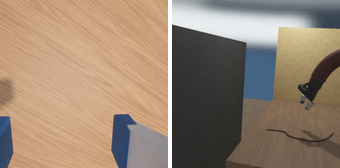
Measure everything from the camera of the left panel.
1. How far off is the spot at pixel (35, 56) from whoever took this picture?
187 mm.
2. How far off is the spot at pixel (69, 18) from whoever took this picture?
199 mm.
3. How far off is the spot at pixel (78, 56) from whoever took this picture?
208 mm.
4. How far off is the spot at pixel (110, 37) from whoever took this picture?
224 mm.
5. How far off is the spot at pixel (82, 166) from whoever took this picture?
223 mm.
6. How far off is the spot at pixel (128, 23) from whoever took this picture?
233 mm.
